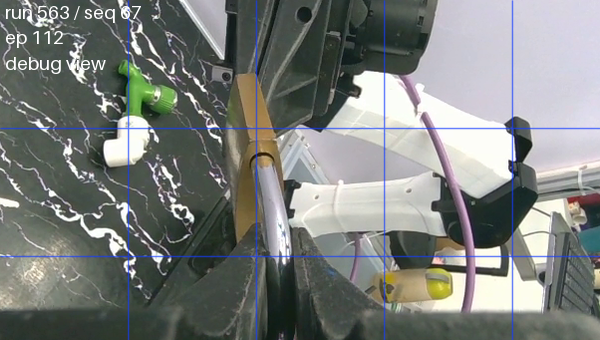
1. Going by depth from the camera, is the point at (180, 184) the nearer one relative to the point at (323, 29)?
No.
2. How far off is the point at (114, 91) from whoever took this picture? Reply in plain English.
The depth of the point at (114, 91) is 57.2 cm.
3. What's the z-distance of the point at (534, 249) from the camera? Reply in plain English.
The estimated depth of the point at (534, 249) from the camera is 86.2 cm.
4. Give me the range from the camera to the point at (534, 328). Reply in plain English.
The point at (534, 328) is at a depth of 3.3 cm.
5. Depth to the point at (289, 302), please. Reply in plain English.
The point at (289, 302) lies at roughly 10.9 cm from the camera.
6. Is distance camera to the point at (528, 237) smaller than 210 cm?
Yes.
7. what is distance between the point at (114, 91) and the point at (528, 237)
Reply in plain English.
A straight line from the point at (114, 91) to the point at (528, 237) would be 79.1 cm long.
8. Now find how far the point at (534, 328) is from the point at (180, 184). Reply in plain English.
A straight line from the point at (180, 184) to the point at (534, 328) would be 62.5 cm long.
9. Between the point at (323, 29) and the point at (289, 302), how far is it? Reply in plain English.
The direct distance between the point at (289, 302) and the point at (323, 29) works out to 17.4 cm.
